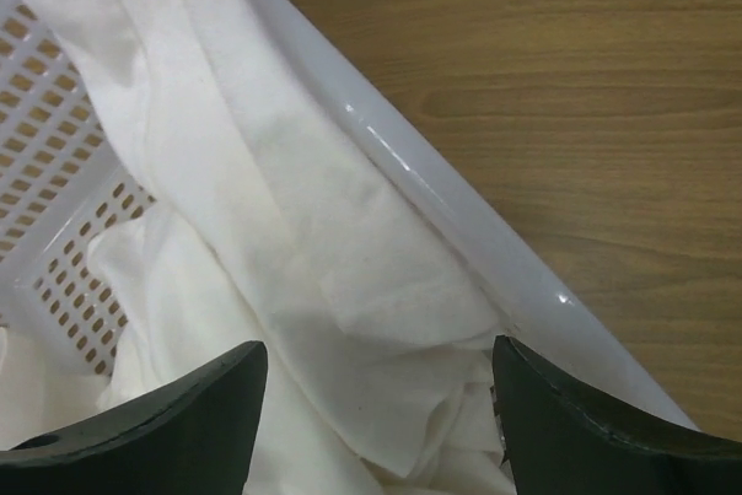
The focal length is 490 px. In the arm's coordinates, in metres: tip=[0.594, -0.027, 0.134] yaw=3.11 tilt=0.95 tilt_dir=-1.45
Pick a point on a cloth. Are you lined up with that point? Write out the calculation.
Cloth: pixel (277, 240)
Spot straight below the gripper: (427, 337)
Error right in the image ≈ -0.038 m
Error up in the image ≈ 0.037 m
Image right, in the arm's axes = (cos(yaw), sin(yaw)) = (cos(3.11), sin(3.11)) = (-1.000, 0.032)
Image up, in the arm's axes = (-sin(yaw), cos(yaw)) = (-0.032, -1.000)
Move = error right × image right + error up × image up = -0.038 × (-1.000, 0.032) + 0.037 × (-0.032, -1.000) = (0.037, -0.038) m
New position = tip + move = (0.594, -0.027) + (0.037, -0.038) = (0.631, -0.065) m
Length of the move = √(0.037² + (-0.038)²) = 0.053 m
Lined up (within 0.02 m)? 0.053 ≥ 0.02, so no
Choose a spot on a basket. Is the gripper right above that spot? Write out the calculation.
Basket: pixel (66, 188)
Spot straight below the gripper: (427, 337)
Error right in the image ≈ -0.197 m
Error up in the image ≈ 0.084 m
Image right, in the arm's axes = (cos(yaw), sin(yaw)) = (cos(3.11), sin(3.11)) = (-1.000, 0.032)
Image up, in the arm's axes = (-sin(yaw), cos(yaw)) = (-0.032, -1.000)
Move = error right × image right + error up × image up = -0.197 × (-1.000, 0.032) + 0.084 × (-0.032, -1.000) = (0.194, -0.090) m
New position = tip + move = (0.594, -0.027) + (0.194, -0.090) = (0.788, -0.117) m
Length of the move = √(0.194² + (-0.090)²) = 0.214 m
Lined up (within 0.02 m)? 0.214 ≥ 0.02, so no
